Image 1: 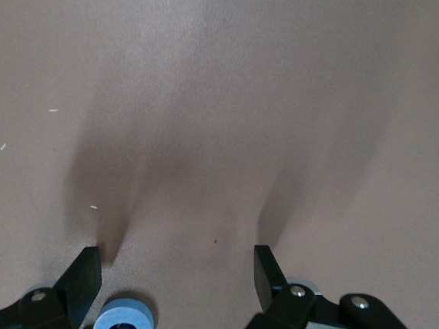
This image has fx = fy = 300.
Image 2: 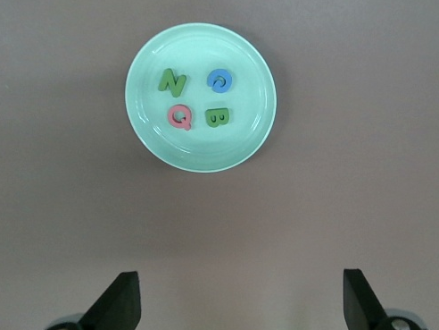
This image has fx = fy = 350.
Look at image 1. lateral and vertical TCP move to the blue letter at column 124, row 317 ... Left: 26 mm, then down: 27 mm.
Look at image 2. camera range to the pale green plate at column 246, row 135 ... 489 mm.
